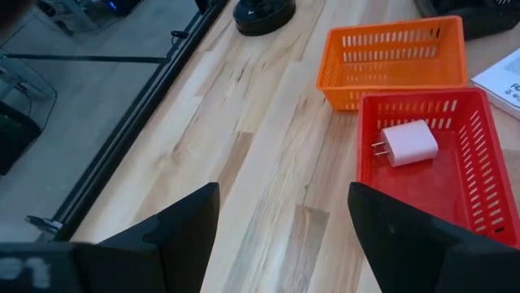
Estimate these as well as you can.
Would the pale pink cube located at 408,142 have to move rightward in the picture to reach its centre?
no
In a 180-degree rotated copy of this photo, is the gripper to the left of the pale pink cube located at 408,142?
no
